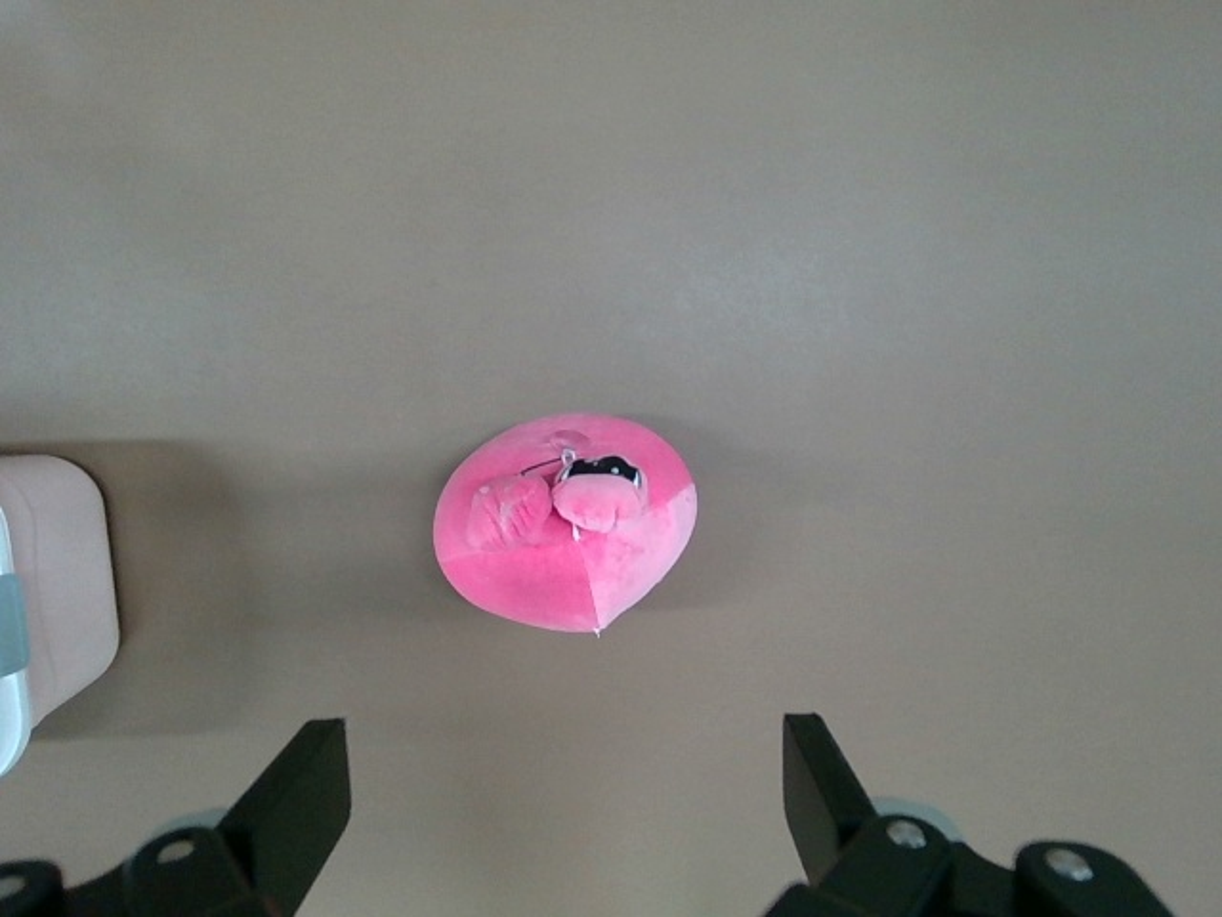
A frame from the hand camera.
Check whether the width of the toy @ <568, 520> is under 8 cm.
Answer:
no
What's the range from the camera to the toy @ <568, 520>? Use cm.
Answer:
44.9
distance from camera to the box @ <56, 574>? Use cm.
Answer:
53.3
